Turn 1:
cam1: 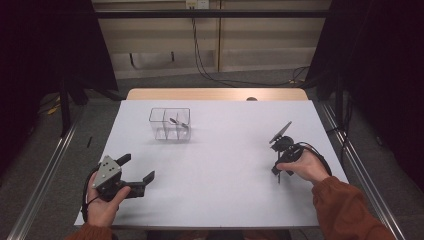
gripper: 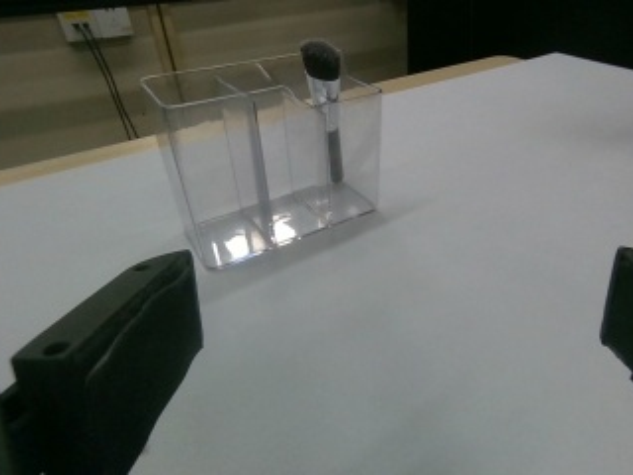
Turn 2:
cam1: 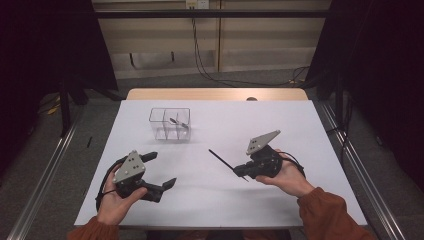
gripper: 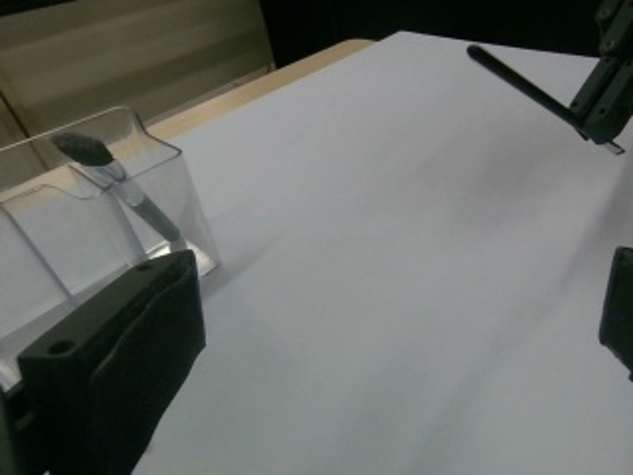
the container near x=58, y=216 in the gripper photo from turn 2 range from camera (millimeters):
210
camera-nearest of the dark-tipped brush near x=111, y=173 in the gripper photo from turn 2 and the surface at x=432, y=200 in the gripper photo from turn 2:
dark-tipped brush near x=111, y=173 in the gripper photo from turn 2
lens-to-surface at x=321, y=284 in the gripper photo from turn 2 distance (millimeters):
272
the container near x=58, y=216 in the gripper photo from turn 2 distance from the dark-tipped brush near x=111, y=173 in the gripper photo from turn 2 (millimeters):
31
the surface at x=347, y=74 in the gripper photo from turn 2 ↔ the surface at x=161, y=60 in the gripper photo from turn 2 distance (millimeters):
1231
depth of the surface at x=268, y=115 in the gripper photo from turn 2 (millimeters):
480
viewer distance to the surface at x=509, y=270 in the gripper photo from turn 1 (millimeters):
247
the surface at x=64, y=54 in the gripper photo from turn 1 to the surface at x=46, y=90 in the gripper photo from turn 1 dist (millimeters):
108
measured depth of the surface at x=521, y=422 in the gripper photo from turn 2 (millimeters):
187
